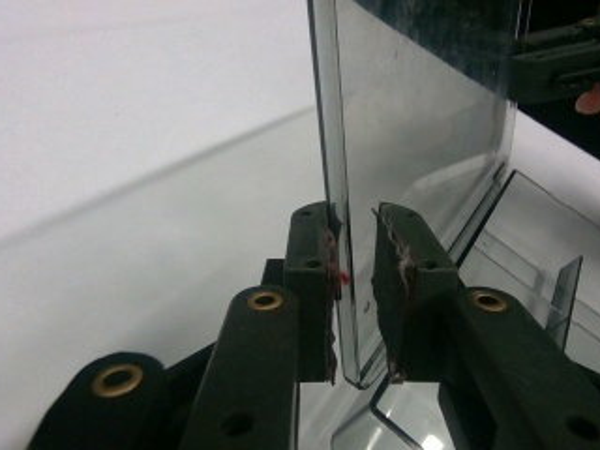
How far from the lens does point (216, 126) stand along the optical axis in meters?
0.24

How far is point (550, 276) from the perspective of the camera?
0.24 m

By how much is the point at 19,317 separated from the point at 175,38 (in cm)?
22.9

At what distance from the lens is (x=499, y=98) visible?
8.07 inches

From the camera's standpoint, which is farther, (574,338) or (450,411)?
(574,338)

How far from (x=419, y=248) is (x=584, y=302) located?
21.7 centimetres

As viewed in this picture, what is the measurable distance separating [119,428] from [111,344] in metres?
0.10

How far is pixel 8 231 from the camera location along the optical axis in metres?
0.16

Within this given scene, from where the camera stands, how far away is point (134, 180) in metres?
0.20

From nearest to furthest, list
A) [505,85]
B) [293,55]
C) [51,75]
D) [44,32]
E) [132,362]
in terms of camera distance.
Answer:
1. [132,362]
2. [505,85]
3. [51,75]
4. [44,32]
5. [293,55]

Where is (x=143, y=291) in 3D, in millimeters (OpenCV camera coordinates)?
(-61, 26, 161)

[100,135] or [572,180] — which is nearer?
[100,135]

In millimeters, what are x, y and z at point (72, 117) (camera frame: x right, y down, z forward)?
(-117, -55, 212)

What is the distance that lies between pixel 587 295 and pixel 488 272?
6.6 centimetres

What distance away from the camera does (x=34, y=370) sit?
132 millimetres

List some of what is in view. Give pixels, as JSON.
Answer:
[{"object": "lid", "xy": [424, 113]}]

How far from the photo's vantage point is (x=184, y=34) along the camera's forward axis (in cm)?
30.5

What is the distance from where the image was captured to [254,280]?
0.18 m
